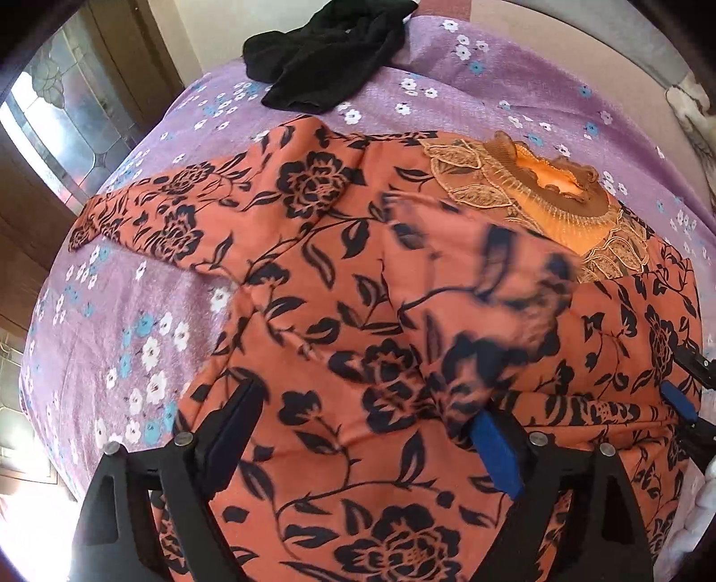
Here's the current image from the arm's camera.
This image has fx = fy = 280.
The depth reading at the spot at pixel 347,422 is 13 centimetres.
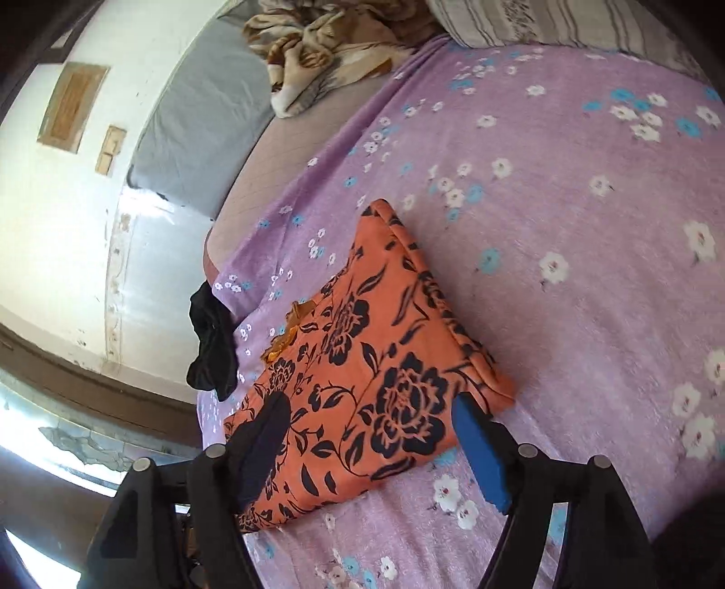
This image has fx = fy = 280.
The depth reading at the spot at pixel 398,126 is 40 centimetres.
